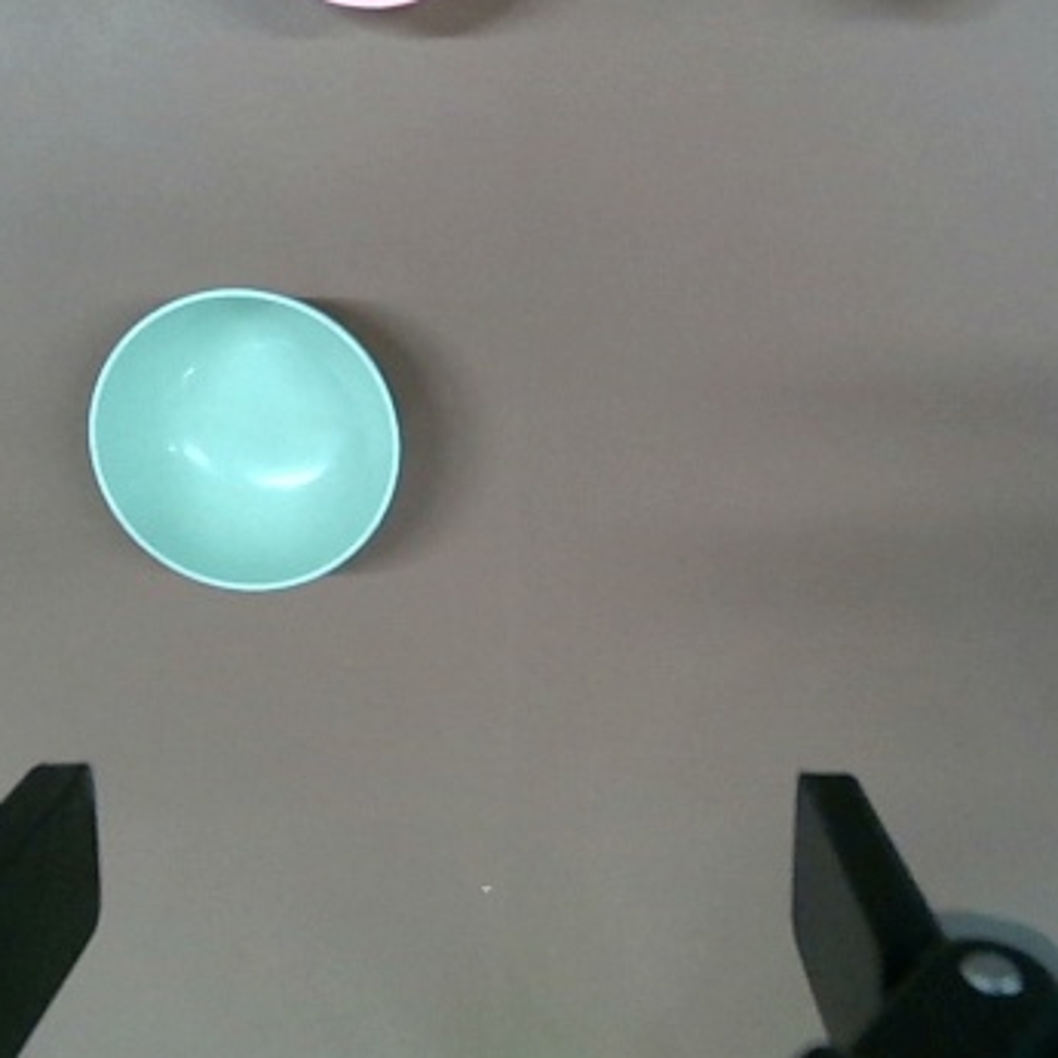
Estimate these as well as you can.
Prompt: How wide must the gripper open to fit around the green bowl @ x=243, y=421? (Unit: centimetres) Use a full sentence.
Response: The green bowl @ x=243, y=421 is approximately 13.5 centimeters in width.

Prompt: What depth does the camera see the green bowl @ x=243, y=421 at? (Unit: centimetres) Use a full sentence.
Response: Judging by eye, the green bowl @ x=243, y=421 is 56.2 centimeters from the camera.

